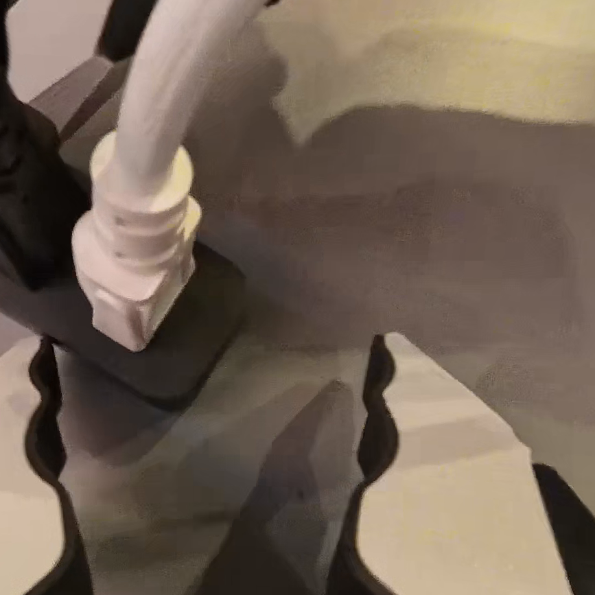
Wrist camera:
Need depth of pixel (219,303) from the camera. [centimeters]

About 13.7 cm

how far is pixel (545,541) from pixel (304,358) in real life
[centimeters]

About 8.7 cm

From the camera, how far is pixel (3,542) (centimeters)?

About 6.4 cm

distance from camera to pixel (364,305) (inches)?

About 6.4 in

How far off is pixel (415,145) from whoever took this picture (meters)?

About 0.183 m

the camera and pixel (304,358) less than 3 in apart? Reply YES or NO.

NO

